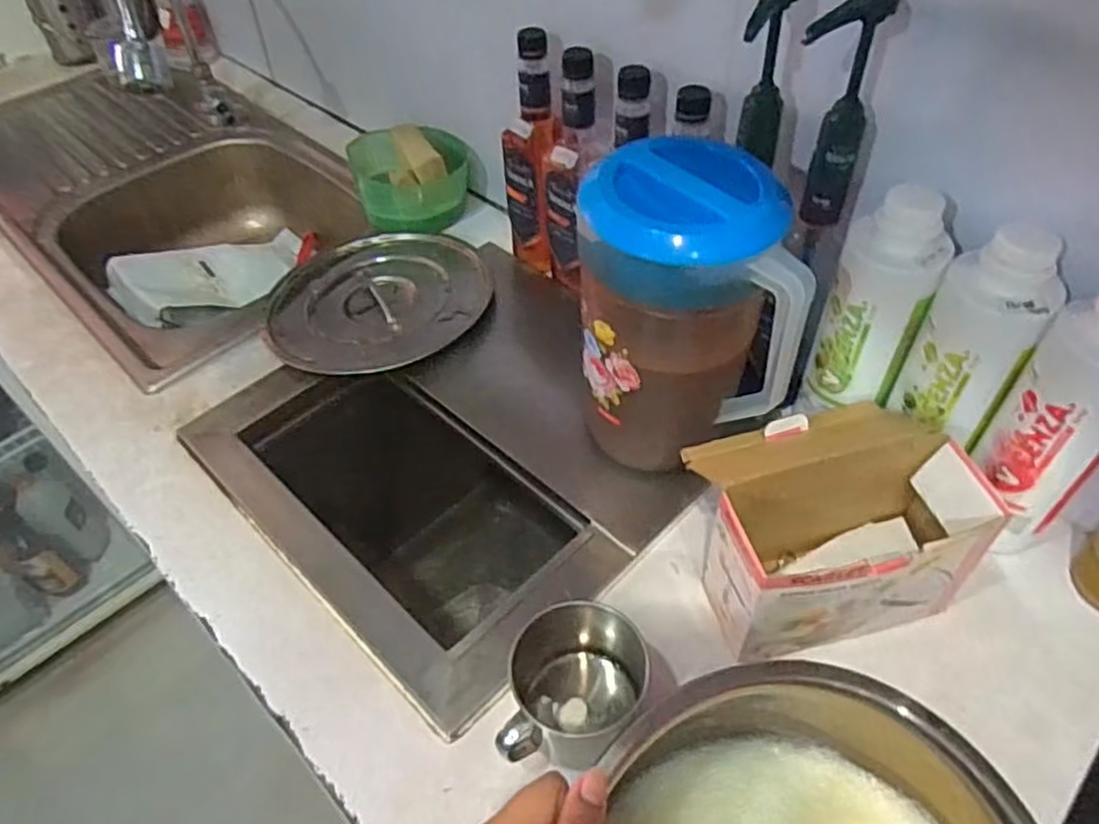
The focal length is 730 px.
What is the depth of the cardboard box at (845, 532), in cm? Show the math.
Edges: (702, 583), (1007, 507)
Actual size ≈ 25.4 cm
Apparent size = √((1007 - 702)² + (583 - 507)²) = 314 px
Distance from the camera = focal length × actual size / apparent size = 730 × 25.4 / 314 = 59.1 cm
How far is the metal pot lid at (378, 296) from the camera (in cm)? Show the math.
Edges: (267, 344), (485, 265)
Actual size ≈ 27.3 cm
Apparent size = √((485 - 267)² + (344 - 265)²) = 232 px
Distance from the camera = focal length × actual size / apparent size = 730 × 27.3 / 232 = 85.9 cm
